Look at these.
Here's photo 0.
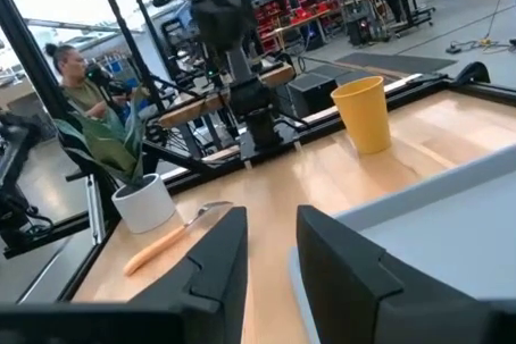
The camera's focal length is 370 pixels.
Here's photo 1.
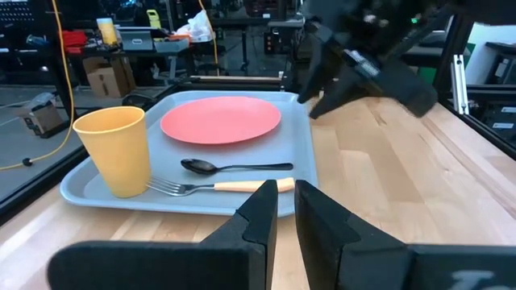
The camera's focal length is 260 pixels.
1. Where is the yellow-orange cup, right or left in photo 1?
Left
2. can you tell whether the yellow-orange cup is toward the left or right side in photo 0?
Right
